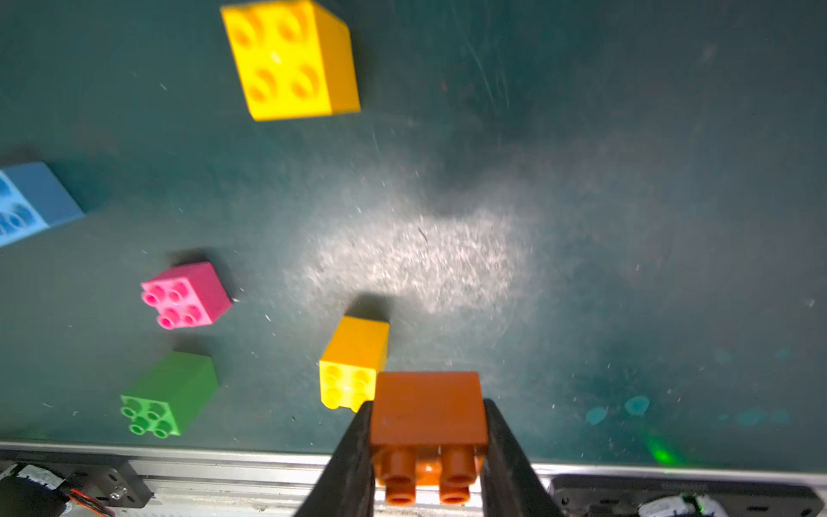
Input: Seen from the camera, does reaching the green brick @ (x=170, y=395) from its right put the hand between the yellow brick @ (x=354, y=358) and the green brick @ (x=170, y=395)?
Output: yes
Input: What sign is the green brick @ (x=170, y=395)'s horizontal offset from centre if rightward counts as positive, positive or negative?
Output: negative
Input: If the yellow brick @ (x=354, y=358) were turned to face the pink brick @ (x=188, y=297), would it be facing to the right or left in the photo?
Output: left
